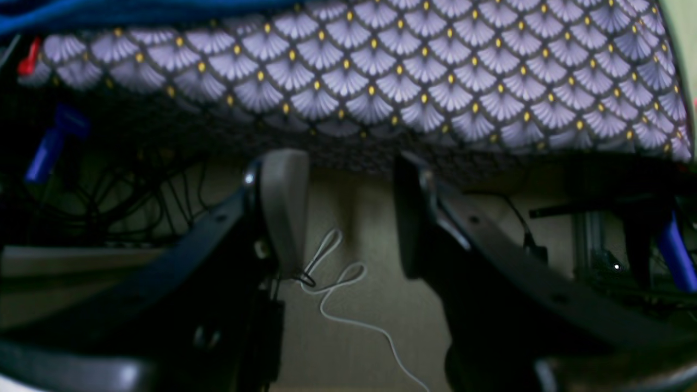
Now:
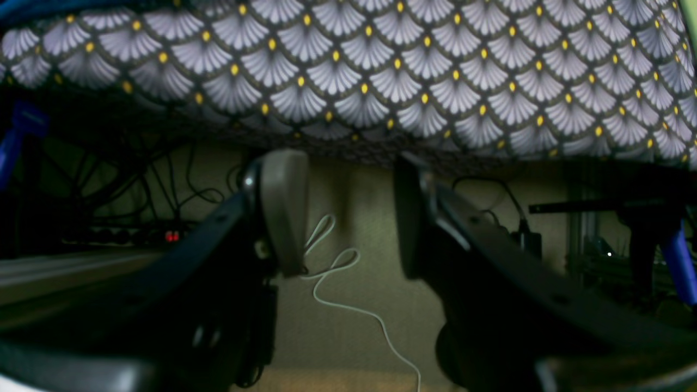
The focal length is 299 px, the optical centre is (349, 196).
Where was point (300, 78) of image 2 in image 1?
[316, 83]
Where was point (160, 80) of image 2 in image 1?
[199, 86]
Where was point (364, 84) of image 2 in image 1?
[370, 86]
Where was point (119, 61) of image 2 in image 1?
[165, 70]
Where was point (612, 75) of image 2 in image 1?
[591, 77]
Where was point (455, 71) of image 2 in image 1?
[450, 75]
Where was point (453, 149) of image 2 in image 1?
[451, 144]
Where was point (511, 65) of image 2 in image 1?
[498, 70]
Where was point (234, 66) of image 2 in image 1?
[260, 73]
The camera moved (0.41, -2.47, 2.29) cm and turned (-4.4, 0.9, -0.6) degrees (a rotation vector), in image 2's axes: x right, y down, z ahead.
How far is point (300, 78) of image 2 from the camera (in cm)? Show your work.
In image 1: (316, 83)
Lens distortion: small
Corrected for the turn = (316, 83) rotated by (4.4, -0.9, 0.6) degrees = (311, 55)
Shift in y = 55 - 78 = -23 px
Pixels from centre = 55 - 196 = -141 px
Depth = (focal length · move down - pixels from centre · move ahead) / shift = (299 · (-2.47) - (-141) · 2.29) / (-23) = (-738.53 - (-322.89)) / (-23) = -415.64 / (-23) = 18.1 cm
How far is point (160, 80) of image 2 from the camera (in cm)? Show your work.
In image 1: (199, 86)
Lens distortion: small
Corrected for the turn = (199, 86) rotated by (4.4, -0.9, 0.6) degrees = (189, 56)
Shift in x = 189 - 160 = 29 px
Pixels from centre = 189 - 349 = -160 px
Depth = (focal length · move right - pixels from centre · move ahead) / shift = (299 · 0.41 - (-160) · 2.29) / 29 = (122.59 - (-366.4)) / 29 = 488.99 / 29 = 16.9 cm
